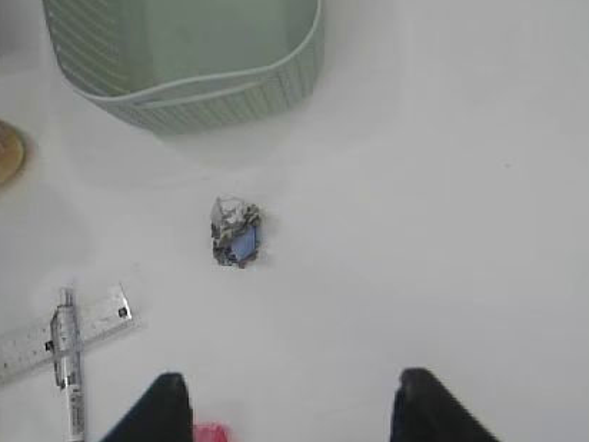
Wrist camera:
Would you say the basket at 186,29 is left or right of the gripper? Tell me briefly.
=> Left, I think.
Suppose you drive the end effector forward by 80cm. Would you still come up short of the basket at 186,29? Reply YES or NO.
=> NO
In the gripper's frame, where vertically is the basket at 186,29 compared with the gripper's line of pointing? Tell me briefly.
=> 0.9cm up.
